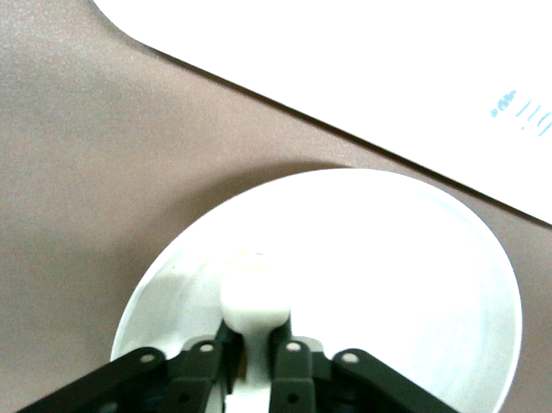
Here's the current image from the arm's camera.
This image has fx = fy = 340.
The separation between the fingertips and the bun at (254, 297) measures 4.4 cm.
